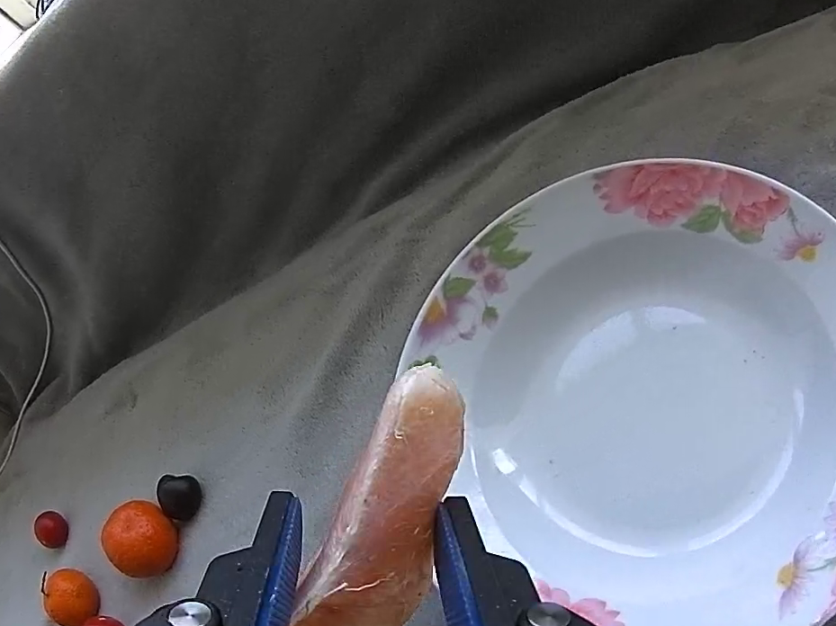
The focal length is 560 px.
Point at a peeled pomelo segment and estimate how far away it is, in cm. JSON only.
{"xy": [369, 576], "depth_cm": 10.9}
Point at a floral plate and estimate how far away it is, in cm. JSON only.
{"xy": [679, 361], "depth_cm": 17.4}
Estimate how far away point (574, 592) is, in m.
0.15
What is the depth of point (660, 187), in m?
0.18
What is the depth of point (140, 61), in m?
0.23
